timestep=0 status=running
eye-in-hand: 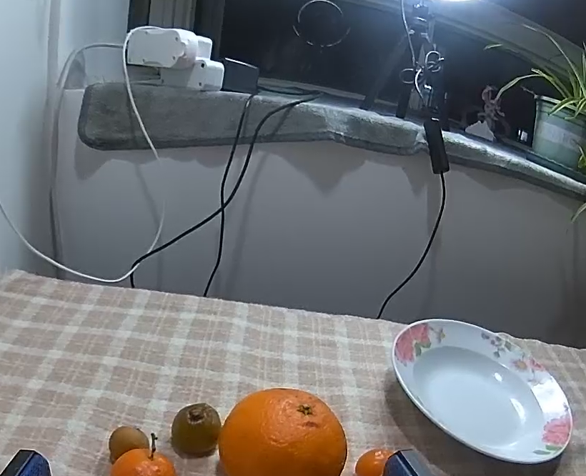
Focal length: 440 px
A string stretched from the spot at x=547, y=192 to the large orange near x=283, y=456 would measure 57 cm.
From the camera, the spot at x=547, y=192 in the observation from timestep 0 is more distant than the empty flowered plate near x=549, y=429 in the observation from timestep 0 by 28 cm.
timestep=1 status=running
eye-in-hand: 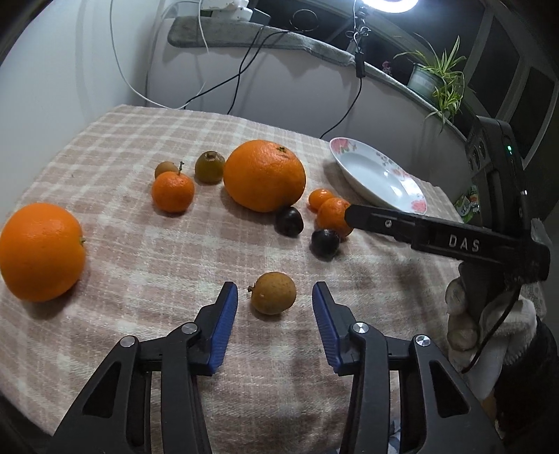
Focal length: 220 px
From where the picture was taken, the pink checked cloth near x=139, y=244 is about 14 cm away.
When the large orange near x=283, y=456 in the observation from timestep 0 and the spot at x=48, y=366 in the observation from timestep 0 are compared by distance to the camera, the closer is the large orange near x=283, y=456 in the observation from timestep 0.
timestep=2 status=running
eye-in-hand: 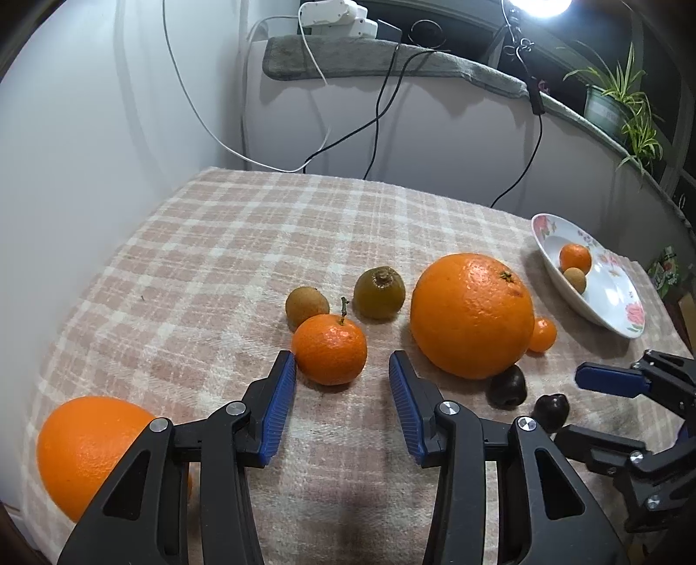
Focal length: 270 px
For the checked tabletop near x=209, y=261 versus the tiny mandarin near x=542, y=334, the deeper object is the checked tabletop.
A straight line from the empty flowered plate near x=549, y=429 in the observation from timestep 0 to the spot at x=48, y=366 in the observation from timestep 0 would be 42 cm long.
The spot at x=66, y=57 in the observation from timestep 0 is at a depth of 50 cm.
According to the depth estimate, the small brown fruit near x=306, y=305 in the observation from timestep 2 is 14 cm from the camera.
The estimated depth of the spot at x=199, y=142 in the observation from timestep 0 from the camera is 53 cm.
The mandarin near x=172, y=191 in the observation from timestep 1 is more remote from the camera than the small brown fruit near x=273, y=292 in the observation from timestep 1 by 3 cm.
